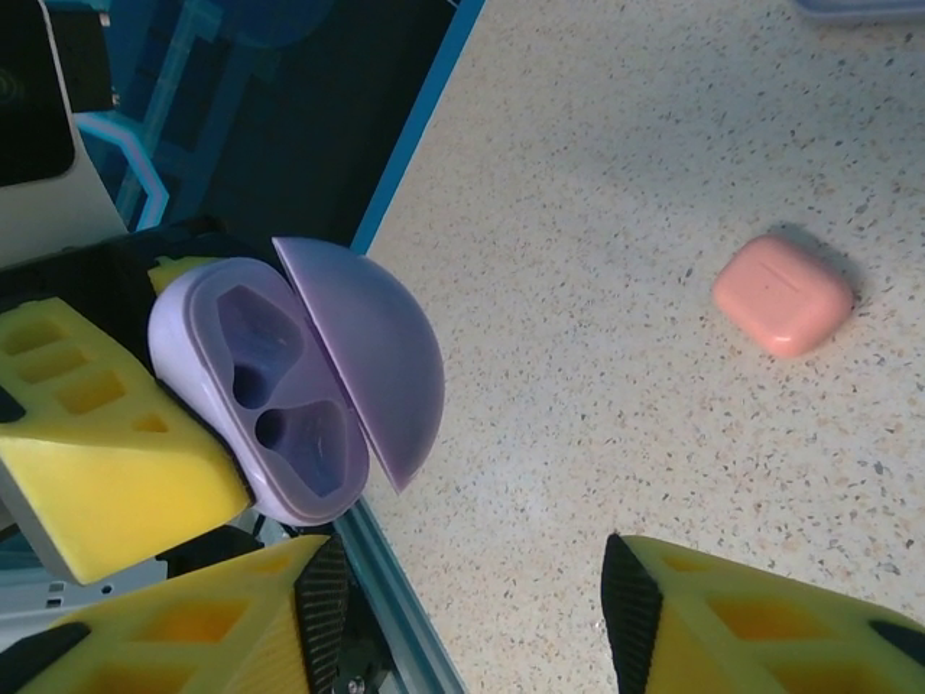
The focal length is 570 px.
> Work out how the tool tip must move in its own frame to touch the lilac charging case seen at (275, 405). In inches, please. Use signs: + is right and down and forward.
-1.3, -0.9, 0.4
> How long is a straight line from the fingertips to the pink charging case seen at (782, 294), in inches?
8.8
